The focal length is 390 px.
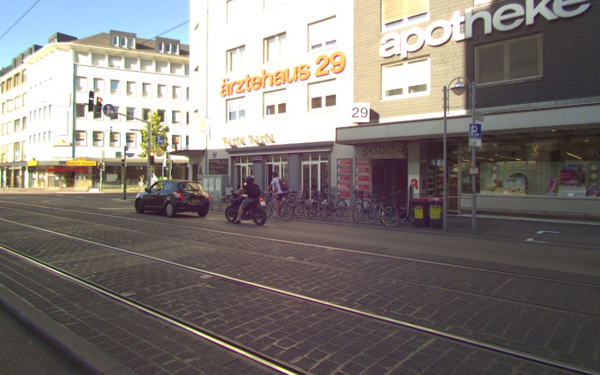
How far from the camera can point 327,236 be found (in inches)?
435

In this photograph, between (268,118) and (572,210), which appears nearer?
(572,210)

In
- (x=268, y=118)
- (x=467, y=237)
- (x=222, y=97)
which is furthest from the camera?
(x=222, y=97)

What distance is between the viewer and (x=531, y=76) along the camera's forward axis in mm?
14100

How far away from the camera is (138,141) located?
4740 cm

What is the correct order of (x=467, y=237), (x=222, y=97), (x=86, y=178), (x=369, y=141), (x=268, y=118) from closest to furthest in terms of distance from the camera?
(x=467, y=237) → (x=369, y=141) → (x=268, y=118) → (x=222, y=97) → (x=86, y=178)

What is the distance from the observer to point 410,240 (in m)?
10.4

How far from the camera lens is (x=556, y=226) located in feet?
43.9

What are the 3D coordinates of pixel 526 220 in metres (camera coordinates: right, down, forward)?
(7.97, 1.11, 14.31)

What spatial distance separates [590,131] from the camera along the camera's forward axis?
13.1 metres

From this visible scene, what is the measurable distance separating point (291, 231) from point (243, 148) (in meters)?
12.5

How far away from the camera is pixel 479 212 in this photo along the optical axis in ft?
50.2

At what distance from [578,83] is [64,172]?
49.0 meters

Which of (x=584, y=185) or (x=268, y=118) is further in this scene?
(x=268, y=118)

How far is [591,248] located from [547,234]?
6.56ft

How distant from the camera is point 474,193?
1710 centimetres

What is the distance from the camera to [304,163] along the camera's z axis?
20.9m

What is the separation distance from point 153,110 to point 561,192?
44807 mm

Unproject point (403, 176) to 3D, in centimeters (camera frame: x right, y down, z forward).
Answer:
(504, -55, 1943)

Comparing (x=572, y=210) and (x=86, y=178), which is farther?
(x=86, y=178)

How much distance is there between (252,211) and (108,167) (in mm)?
37594

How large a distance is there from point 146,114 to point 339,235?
4542 cm

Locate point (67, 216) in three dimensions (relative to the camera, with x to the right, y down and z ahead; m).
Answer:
(-9.27, 1.12, 15.43)
